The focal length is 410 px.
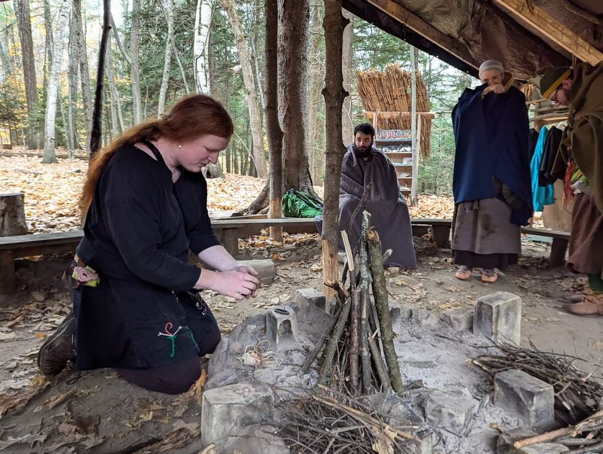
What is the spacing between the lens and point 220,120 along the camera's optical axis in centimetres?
207

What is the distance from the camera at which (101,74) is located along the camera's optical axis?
12.8 feet

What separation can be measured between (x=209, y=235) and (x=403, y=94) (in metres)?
8.21

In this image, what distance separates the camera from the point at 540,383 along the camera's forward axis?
5.58ft

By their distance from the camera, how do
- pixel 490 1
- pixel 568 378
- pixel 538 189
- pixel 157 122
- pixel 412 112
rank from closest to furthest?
1. pixel 568 378
2. pixel 157 122
3. pixel 490 1
4. pixel 538 189
5. pixel 412 112

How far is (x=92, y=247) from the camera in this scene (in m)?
2.18

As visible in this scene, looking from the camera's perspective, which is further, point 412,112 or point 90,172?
point 412,112

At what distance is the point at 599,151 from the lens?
307 cm

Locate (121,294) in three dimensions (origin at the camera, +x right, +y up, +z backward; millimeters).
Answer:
(-945, -357, -2140)

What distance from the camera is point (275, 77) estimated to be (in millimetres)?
5179

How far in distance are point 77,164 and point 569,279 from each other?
1286cm

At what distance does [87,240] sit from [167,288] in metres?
0.53

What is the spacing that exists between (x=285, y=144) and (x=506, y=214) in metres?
3.21

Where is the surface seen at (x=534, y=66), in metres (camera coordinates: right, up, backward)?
(2.42, 1.66, -4.22)

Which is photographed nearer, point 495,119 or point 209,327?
point 209,327

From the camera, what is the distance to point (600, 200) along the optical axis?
3.05 meters

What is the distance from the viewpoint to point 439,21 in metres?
4.18

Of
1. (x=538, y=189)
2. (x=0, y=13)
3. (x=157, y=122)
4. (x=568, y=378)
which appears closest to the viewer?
(x=568, y=378)

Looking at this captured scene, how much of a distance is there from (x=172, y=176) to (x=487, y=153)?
3.06 m

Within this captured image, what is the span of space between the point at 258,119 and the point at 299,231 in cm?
628

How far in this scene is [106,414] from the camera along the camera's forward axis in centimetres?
205

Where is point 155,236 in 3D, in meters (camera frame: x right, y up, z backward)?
(-0.72, -0.04, -2.00)

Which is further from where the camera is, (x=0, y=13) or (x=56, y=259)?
(x=0, y=13)
